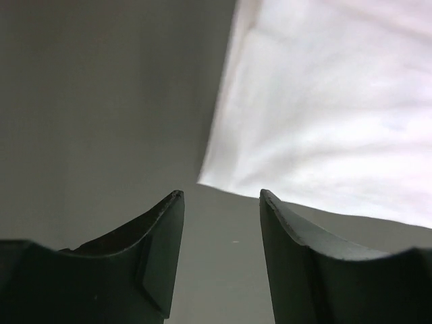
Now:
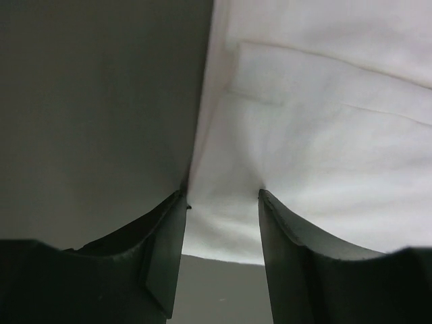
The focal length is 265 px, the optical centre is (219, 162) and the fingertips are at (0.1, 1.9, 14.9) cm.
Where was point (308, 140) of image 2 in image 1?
[313, 81]
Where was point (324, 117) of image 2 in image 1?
[328, 57]
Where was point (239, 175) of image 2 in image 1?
[258, 110]
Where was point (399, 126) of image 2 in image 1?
[396, 66]
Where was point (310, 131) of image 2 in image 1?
[315, 72]
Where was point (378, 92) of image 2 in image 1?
[375, 33]
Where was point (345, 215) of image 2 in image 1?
[348, 156]
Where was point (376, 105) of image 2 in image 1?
[374, 45]
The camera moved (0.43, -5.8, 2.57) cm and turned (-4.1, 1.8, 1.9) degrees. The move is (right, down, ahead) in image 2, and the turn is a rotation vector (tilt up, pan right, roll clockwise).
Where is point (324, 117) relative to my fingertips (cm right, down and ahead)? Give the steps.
In image 1: (328, 57)
Lens distortion: small
With the camera's turn undone = (328, 57) rotated by (4.1, -1.8, -1.9) degrees = (318, 32)
Disparity in y = 32 - 117 = -85 px
Pixels from centre = 32 - 162 = -130 px
Depth = (focal length × move down - pixels from centre × move ahead) / disparity = (265 × (-5.8) - (-130) × 2.57) / (-85) = (-1537 - (-334.1)) / (-85) = -1202.9 / (-85) = 14.2 cm
Right of the camera = (x - centre x) × depth / focal length = (324 - 219) × 14.2 / 265 = 5.6 cm
Down from the camera = (y - centre y) × depth / focal length = (117 - 162) × 14.2 / 265 = -2.4 cm
From the fingertips = (right, down, depth) - fingertips = (5.6, -2.4, 14.2) - (0.1, 1.9, 14.9) = (5.5, -4.3, -0.7) cm
Between the fingers? no
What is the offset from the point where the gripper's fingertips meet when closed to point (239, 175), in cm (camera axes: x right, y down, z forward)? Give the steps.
In image 1: (258, 110)
Lens distortion: small
With the camera's turn undone = (258, 110) rotated by (4.1, -1.8, -1.9) degrees = (248, 89)
Disparity in y = 89 - 175 = -86 px
Pixels from centre = 89 - 162 = -73 px
Depth = (focal length × move down - pixels from centre × move ahead) / disparity = (265 × (-5.8) - (-73) × 2.57) / (-86) = (-1537 - (-187.61)) / (-86) = -1349.39 / (-86) = 15.7 cm
Right of the camera = (x - centre x) × depth / focal length = (239 - 219) × 15.7 / 265 = 1.2 cm
Down from the camera = (y - centre y) × depth / focal length = (175 - 162) × 15.7 / 265 = 0.8 cm
From the fingertips = (right, down, depth) - fingertips = (1.2, 0.8, 15.7) - (0.1, 1.9, 14.9) = (1.1, -1.1, 0.8) cm
Between the fingers? maybe
